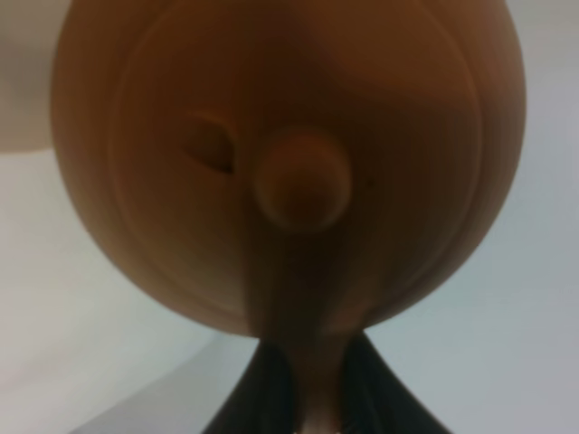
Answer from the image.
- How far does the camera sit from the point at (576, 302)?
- That's 307 mm.
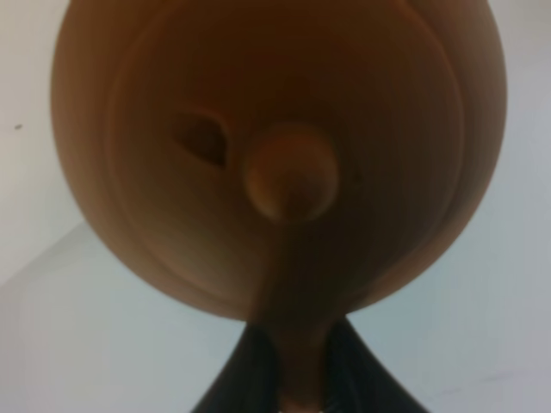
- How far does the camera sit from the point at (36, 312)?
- That's 316 mm.
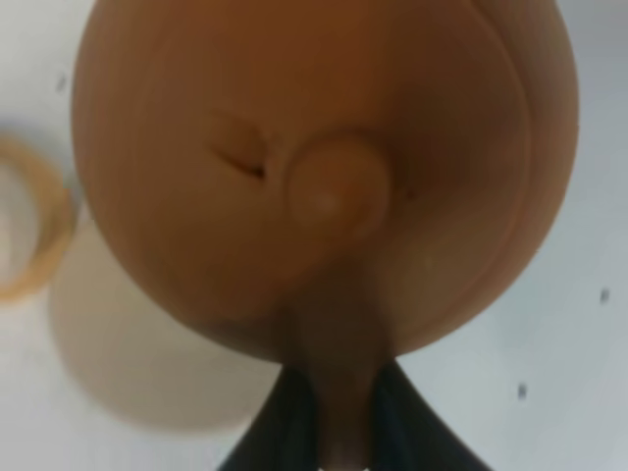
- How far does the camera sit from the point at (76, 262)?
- That's 247 mm.
